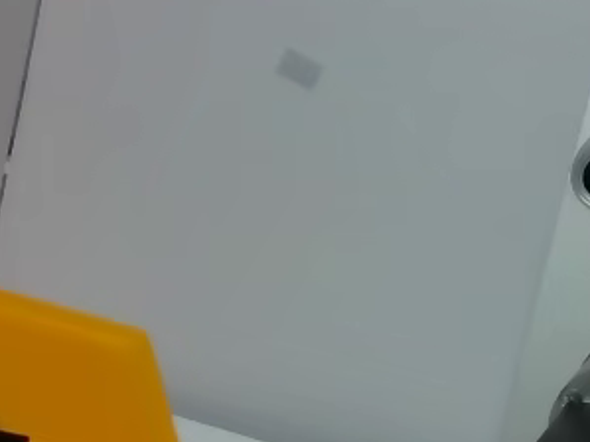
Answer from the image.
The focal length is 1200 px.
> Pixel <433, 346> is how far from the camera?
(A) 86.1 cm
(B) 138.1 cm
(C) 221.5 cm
A
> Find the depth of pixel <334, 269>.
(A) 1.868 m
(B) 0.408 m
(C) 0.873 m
C
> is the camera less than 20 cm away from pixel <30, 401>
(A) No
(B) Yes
A
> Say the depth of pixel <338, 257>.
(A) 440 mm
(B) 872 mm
B
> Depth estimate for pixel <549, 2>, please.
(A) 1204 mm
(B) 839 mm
B
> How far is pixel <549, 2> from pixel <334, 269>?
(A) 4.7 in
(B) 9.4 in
B
